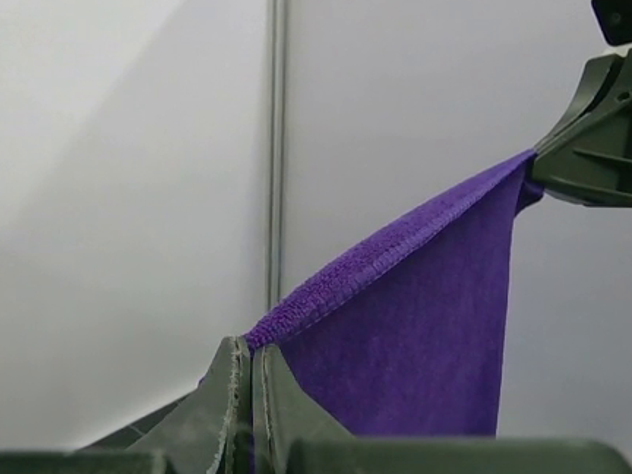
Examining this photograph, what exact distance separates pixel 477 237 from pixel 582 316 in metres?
0.702

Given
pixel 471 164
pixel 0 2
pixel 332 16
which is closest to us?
pixel 0 2

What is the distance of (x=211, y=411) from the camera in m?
0.091

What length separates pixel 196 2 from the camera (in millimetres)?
954

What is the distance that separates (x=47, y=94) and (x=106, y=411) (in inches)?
21.08

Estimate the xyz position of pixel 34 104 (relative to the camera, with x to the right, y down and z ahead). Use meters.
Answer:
(-0.386, -0.182, 0.766)

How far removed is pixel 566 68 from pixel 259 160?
0.556 metres

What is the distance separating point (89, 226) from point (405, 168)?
0.535m

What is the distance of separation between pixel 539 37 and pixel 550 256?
0.317 metres

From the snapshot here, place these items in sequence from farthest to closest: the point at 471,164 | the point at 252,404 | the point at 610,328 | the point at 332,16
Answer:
the point at 332,16, the point at 471,164, the point at 610,328, the point at 252,404

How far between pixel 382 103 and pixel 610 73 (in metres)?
0.631

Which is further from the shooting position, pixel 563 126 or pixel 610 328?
pixel 610 328

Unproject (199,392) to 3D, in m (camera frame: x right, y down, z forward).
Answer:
(-0.021, 0.028, 0.101)

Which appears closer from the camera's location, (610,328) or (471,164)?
(610,328)

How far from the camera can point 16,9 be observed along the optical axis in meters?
0.726

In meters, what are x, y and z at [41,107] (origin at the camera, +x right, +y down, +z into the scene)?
(-0.379, -0.179, 0.774)

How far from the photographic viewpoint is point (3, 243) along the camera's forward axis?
0.763m

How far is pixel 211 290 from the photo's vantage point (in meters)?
1.112

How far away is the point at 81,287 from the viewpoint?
875mm

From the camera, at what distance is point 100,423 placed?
0.951 meters

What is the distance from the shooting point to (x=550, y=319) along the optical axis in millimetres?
923

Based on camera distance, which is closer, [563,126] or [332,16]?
[563,126]

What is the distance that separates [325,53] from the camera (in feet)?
3.497
